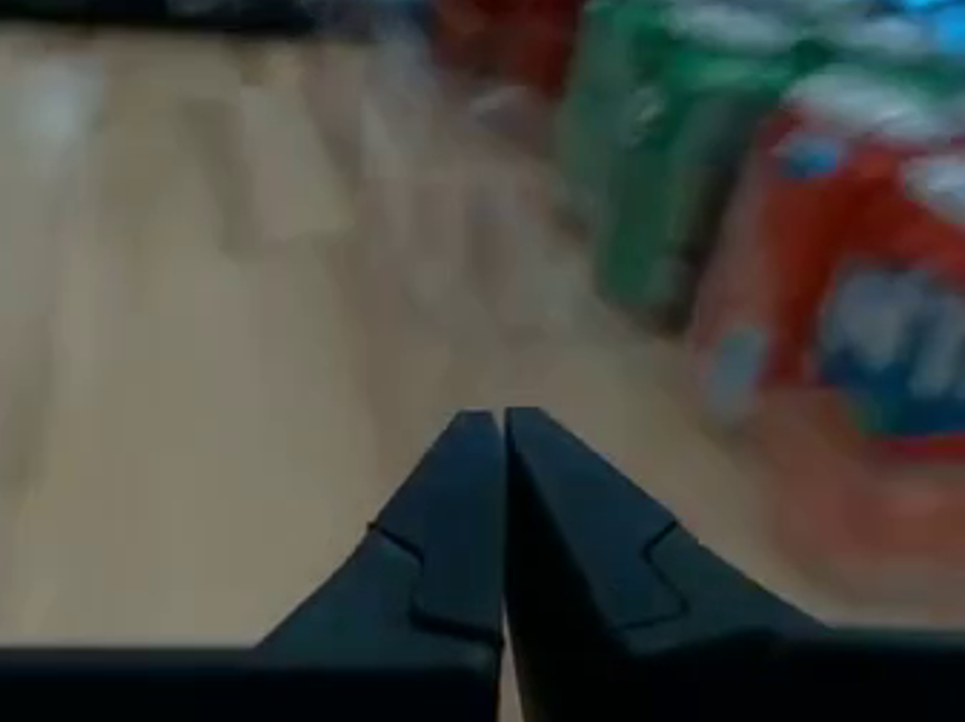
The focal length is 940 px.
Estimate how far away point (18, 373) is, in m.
0.33
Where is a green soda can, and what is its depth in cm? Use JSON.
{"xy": [731, 67], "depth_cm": 35.4}
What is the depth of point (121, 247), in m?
0.41
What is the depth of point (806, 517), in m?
0.30
